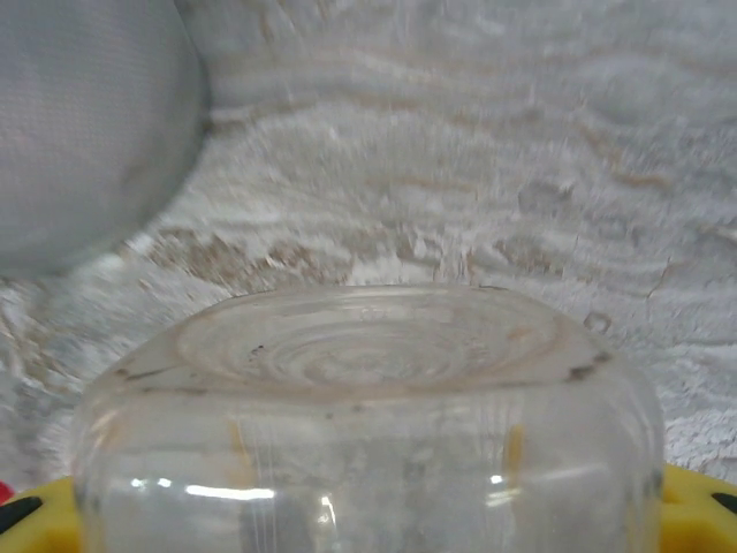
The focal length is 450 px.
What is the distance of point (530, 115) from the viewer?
0.279 meters

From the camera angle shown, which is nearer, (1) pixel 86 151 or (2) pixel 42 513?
(2) pixel 42 513

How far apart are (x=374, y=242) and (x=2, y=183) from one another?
6.72 inches

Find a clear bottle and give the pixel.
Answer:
(369, 403)

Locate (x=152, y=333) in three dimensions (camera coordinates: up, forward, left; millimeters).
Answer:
(-32, 254, 123)

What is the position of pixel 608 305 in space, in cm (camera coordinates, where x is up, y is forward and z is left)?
(-1.6, 24.5, -13.1)

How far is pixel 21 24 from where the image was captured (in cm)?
14.6

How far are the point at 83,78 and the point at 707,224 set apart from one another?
31.9 cm

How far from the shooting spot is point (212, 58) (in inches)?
11.94

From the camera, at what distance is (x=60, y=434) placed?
242 millimetres

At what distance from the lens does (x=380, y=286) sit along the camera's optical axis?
0.251m

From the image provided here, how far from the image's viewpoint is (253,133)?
28.6 cm

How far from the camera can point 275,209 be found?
0.271 meters

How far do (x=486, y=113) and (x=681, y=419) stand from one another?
20.3 centimetres

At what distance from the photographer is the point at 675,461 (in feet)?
0.731

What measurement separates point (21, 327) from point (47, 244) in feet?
0.264

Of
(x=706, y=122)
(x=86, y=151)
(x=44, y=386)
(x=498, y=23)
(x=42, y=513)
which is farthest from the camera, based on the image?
(x=498, y=23)

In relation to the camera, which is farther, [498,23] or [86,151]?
[498,23]
